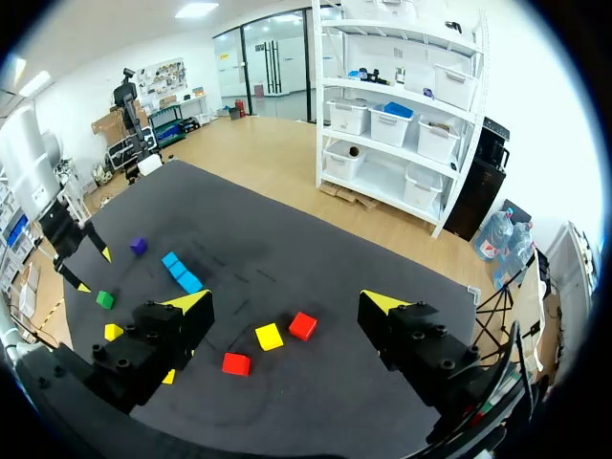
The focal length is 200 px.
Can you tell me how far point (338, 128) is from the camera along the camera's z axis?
4.414 feet

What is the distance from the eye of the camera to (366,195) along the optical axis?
1.602m

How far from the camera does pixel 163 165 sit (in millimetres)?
751

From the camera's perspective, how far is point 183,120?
2849mm

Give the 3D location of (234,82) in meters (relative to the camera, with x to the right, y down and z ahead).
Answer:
(-1.175, -2.823, 3.239)

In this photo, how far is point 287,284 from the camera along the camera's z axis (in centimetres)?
34.5

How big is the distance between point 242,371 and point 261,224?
12.45 inches

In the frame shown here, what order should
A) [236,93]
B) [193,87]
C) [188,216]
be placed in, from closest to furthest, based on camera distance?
[188,216]
[193,87]
[236,93]

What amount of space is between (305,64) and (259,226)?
10.583 feet

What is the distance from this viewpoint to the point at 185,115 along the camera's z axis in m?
2.998

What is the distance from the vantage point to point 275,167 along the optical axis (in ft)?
6.809

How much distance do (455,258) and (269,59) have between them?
3815 mm

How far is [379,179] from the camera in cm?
156.6

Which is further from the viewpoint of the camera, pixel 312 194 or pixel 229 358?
pixel 312 194

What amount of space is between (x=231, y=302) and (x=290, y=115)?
142.90 inches

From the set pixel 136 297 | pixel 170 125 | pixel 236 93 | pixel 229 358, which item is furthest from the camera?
pixel 236 93

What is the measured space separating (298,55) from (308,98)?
2.619 ft

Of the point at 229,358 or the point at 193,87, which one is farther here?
the point at 193,87

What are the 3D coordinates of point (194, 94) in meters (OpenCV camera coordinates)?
(-1.890, -2.471, 2.967)

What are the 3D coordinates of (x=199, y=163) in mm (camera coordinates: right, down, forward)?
(-1173, -736, 2268)

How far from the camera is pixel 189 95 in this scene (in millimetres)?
2885

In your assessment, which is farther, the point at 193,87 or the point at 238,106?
the point at 238,106

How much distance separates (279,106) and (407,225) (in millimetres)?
3080
